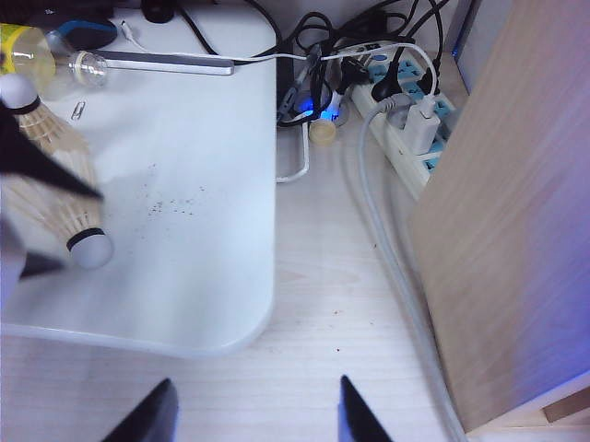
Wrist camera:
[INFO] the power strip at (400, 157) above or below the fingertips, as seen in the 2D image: above
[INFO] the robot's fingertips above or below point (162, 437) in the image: above
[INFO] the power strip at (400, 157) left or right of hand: right
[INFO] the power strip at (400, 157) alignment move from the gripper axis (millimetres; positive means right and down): (110, 99)
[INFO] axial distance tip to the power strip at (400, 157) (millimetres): 366
